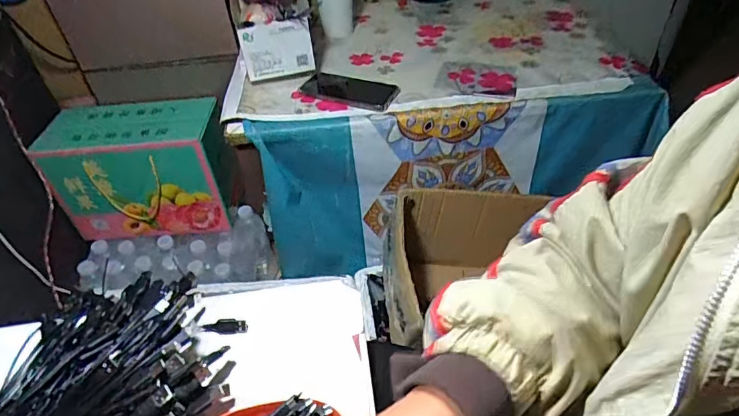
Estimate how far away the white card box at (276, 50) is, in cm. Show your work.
Edge pixels: (241, 55), (312, 42)
Actual span ≈ 12.3 cm
Span in the image = √((312 - 241)² + (55 - 42)²) = 72 px
Focal length ≈ 470 px
Depth = focal length · actual span / span in the image = 470 · 12.3 / 72 = 80.3 cm
